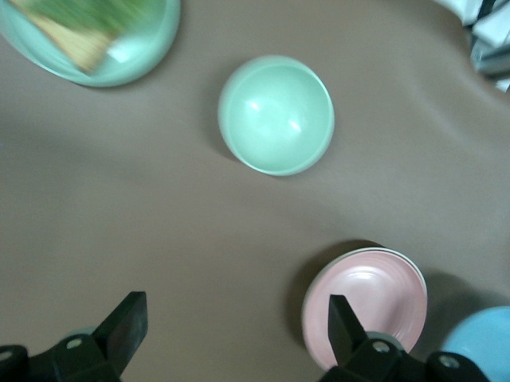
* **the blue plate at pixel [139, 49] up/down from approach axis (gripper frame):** up: 22.0 cm
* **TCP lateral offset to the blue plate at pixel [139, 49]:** left: 13.5 cm
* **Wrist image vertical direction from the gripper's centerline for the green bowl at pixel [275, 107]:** up
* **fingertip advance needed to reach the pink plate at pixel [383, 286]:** 29.5 cm
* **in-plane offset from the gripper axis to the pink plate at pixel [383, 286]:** right: 20.2 cm / down: 10.5 cm
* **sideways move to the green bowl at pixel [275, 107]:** right: 3.3 cm
